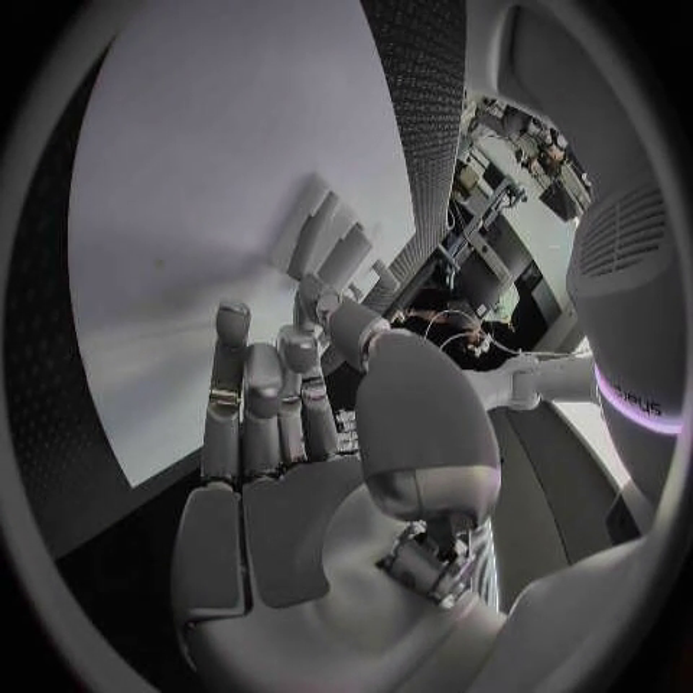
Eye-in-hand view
* **the spot at (354, 210) vs the spot at (202, 267) nearer:** spot at (202, 267)
* **straight-line distance the spot at (246, 270) to the spot at (202, 267) (meters):** 0.031
* **greater camera distance (the spot at (481, 217), the spot at (241, 218)):** spot at (481, 217)
* **the spot at (246, 270) distance from lens (meters):** 0.112
* **the spot at (194, 318) camera distance (meters):** 0.100
* **depth at the spot at (309, 155) (meters):** 0.085
